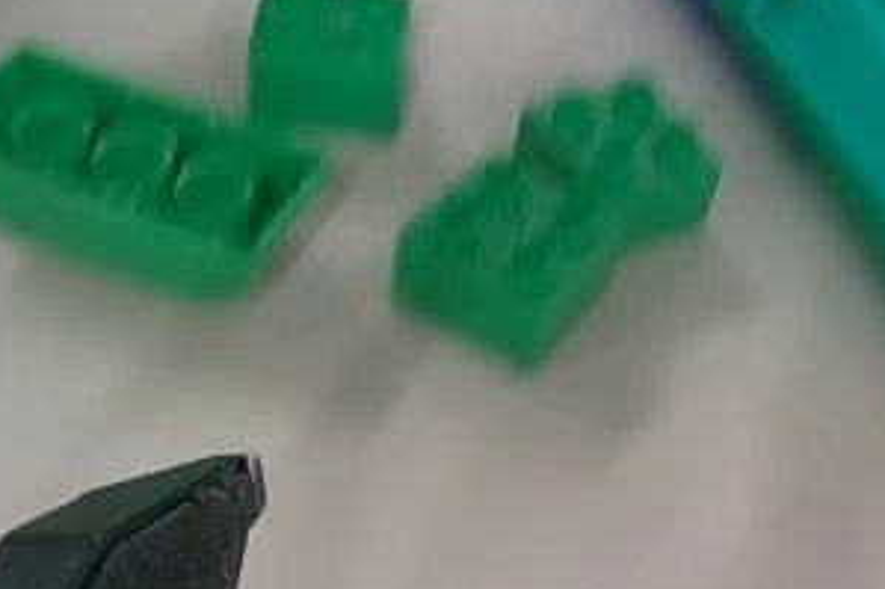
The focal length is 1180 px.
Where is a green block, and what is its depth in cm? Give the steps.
Location: (131, 182)
Edge pixels: (85, 261), (148, 92)
Apparent size = √((148 − 85)² + (261 − 92)²) = 180 px
True size ≈ 3.2 cm
Depth = focal length × true size ÷ apparent size = 1180 × 3.2 ÷ 180 = 21.0 cm
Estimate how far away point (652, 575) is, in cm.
19.3
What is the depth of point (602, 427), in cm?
21.1
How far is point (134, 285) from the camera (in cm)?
21.0
